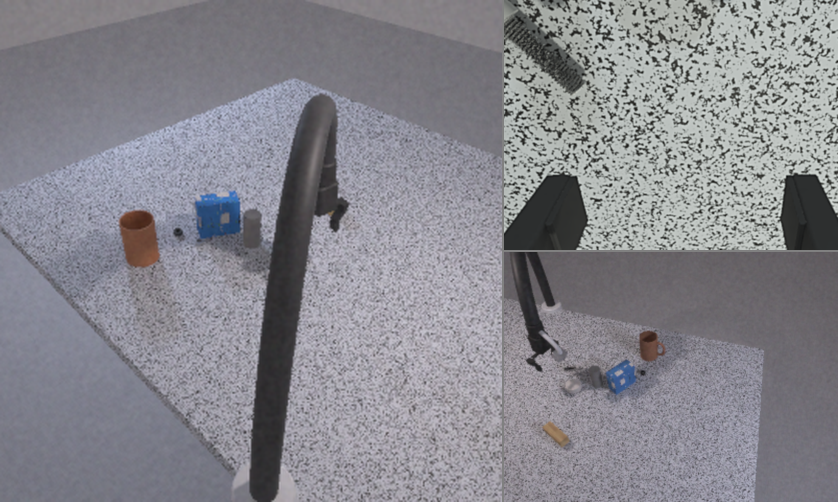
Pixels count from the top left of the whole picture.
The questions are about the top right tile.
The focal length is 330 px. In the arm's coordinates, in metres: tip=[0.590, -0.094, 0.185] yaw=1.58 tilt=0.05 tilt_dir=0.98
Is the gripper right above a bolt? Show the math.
Bolt: pixel (504, 23)
Where the gripper would land: (689, 68)
Gap right in the picture ~ -0.087 m
Gap up in the picture ~ 0.032 m
Picture right, in the arm's axes = (cos(yaw), sin(yaw)) = (cos(1.58), sin(1.58)) = (-0.009, 1.000)
Picture up, in the arm's axes = (-sin(yaw), cos(yaw)) = (-1.000, -0.009)
Move = gap right * picture right + gap up * picture up = -0.087 * (-0.009, 1.000) + 0.032 * (-1.000, -0.009) = (-0.031, -0.087) m
Target = tip + move = (0.590, -0.094) + (-0.031, -0.087) = (0.559, -0.181) m
Distance to move = sqrt((-0.031)**2 + (-0.087)**2) = 0.092 m
Lined up (within 0.02 m)? 0.092 >= 0.02, so no
